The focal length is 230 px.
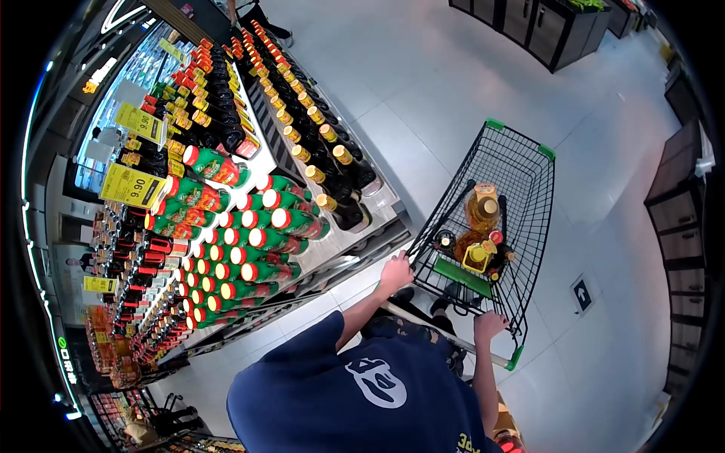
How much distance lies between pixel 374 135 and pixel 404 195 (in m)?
0.55

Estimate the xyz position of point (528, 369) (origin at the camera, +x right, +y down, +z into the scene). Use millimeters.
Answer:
(1301, 1161, 1275)

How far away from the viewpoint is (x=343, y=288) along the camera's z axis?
1.65 m

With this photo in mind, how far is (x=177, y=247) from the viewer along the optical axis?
2.272ft

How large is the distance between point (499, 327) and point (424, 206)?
1179mm

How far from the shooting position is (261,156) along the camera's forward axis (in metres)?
0.68

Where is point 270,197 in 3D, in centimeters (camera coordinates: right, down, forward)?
(-27.7, -8.3, 61.9)

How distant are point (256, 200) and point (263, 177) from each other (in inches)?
3.46

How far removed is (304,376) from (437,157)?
5.491 ft

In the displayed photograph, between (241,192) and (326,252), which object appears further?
(326,252)

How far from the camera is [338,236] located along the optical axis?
0.80m

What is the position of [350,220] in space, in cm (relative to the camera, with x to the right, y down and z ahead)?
(-4.7, -1.4, 63.9)

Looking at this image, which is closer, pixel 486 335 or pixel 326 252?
pixel 486 335

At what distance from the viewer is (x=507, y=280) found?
0.89 metres

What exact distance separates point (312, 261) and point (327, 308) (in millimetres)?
883

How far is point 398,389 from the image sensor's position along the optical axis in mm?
247

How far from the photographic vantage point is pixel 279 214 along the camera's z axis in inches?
23.59

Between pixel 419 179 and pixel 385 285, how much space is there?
1193mm

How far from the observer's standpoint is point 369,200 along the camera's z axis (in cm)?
78.6

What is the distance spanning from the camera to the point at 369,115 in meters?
1.81
